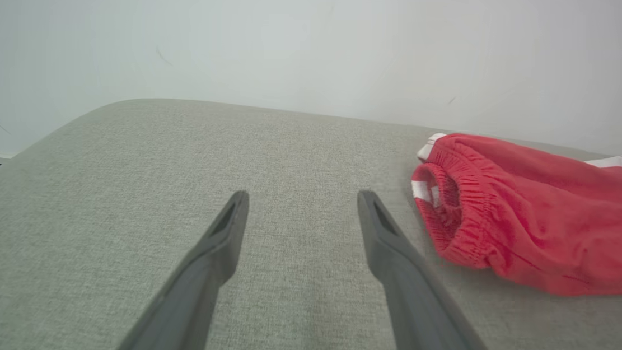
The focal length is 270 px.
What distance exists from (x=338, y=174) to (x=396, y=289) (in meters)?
0.191

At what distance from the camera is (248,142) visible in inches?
11.86

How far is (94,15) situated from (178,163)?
0.481 metres

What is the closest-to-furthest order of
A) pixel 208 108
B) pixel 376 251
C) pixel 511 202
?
pixel 376 251 → pixel 511 202 → pixel 208 108

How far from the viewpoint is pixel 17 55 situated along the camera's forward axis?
541 mm

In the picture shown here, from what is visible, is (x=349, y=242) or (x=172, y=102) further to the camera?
(x=172, y=102)

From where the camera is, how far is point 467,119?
589mm

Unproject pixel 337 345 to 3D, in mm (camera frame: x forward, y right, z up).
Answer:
(142, 14, -93)

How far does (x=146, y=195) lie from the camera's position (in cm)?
21.7

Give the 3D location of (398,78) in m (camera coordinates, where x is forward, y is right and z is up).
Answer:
(0.552, 0.173, 0.191)

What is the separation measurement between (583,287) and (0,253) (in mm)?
388

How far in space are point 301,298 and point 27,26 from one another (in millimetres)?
772

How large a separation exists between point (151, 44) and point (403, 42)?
486mm

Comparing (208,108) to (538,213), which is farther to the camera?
(208,108)

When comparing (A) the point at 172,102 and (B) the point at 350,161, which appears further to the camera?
(A) the point at 172,102

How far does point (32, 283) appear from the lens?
0.489 ft

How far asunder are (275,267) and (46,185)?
22.2cm

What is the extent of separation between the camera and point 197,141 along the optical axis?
293 mm

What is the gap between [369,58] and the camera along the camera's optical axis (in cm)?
53.5

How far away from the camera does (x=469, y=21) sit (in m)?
0.496

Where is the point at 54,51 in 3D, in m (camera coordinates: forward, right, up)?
(0.538, -0.539, 0.261)

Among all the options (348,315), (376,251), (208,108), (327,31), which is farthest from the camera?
(327,31)

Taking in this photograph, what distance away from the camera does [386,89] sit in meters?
0.564
